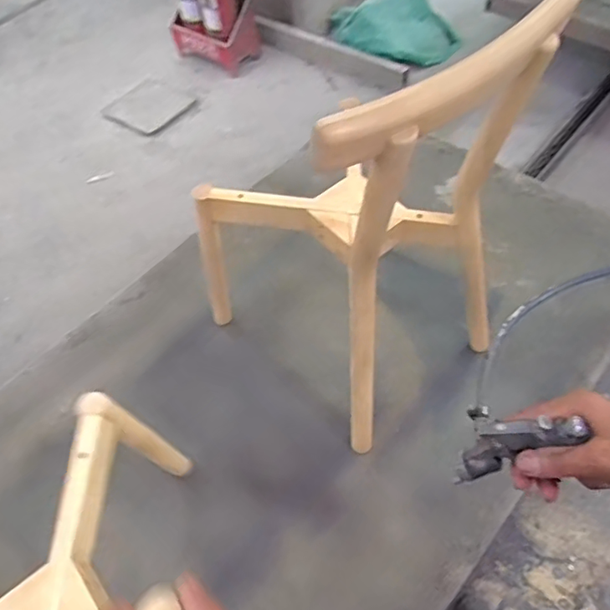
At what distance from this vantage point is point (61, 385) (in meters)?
1.307

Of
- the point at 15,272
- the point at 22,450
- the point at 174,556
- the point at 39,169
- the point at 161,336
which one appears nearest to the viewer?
the point at 174,556

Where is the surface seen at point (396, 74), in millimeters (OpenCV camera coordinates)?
(418, -1056, 2544)

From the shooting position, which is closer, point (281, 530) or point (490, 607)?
point (281, 530)

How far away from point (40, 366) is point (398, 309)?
0.878m

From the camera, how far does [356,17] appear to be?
101.45 inches

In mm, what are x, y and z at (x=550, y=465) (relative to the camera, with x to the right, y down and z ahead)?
(197, 130, 435)

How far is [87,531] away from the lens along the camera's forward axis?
69.1 cm

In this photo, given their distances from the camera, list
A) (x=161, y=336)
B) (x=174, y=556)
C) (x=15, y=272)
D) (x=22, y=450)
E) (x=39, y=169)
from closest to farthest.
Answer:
(x=174, y=556) → (x=22, y=450) → (x=161, y=336) → (x=15, y=272) → (x=39, y=169)

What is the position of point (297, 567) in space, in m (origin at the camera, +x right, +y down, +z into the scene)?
(-0.014, 0.490, 1.008)

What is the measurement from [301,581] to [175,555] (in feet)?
0.787

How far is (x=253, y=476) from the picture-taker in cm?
112.2

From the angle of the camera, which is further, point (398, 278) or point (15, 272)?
point (15, 272)

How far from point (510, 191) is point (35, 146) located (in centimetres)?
200.4

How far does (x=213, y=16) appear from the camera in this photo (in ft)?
8.438

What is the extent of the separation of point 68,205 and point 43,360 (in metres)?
1.093

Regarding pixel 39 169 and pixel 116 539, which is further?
pixel 39 169

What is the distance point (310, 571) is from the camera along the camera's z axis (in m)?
1.003

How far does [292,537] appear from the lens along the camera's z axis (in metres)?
1.041

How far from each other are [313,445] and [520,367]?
0.457 metres

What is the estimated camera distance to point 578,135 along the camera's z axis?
2236mm

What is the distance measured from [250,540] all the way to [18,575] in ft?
1.439

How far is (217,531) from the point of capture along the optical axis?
3.449ft
